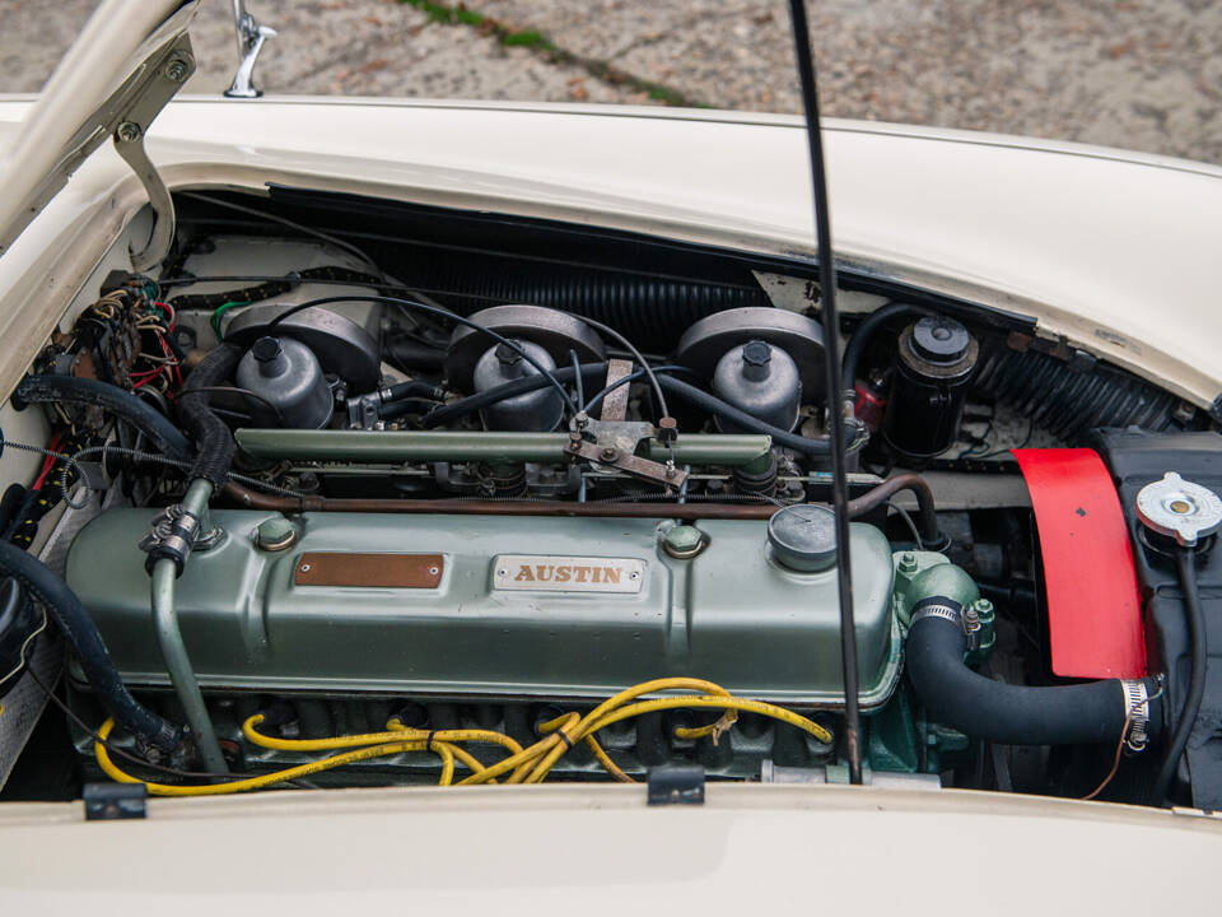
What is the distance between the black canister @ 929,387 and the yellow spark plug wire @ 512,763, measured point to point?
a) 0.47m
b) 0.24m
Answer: a) 0.47m
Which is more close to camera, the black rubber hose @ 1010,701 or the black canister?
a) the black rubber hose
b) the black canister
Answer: a) the black rubber hose
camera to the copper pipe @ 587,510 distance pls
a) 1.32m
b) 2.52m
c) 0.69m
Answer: a) 1.32m
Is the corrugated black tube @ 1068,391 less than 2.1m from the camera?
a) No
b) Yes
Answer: b) Yes
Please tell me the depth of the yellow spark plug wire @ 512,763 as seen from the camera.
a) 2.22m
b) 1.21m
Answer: b) 1.21m
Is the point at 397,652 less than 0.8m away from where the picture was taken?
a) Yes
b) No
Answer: b) No
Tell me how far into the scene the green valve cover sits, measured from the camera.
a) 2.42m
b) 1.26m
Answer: b) 1.26m
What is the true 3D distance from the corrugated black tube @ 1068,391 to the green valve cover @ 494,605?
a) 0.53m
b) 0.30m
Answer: a) 0.53m
